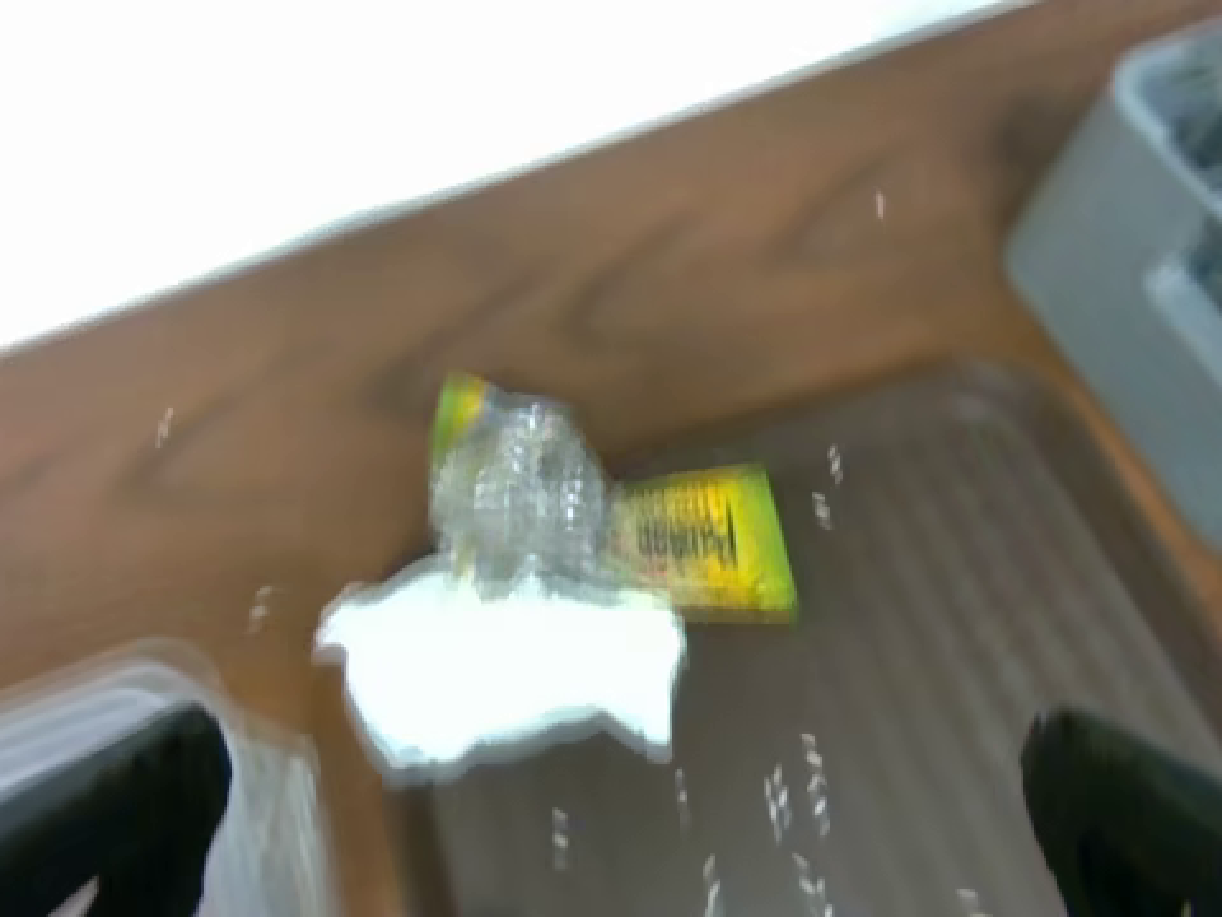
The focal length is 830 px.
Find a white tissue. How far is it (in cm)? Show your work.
Location: (482, 678)
Endpoints: (344, 668), (681, 668)
Span in pixels = 681 - 344 = 337 px
Physical span ~ 12.0 cm
Depth = focal length * physical span / span in pixels = 830 * 12.0 / 337 = 29.6 cm
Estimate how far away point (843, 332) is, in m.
0.372
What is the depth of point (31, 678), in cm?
32.1
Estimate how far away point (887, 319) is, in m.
0.374
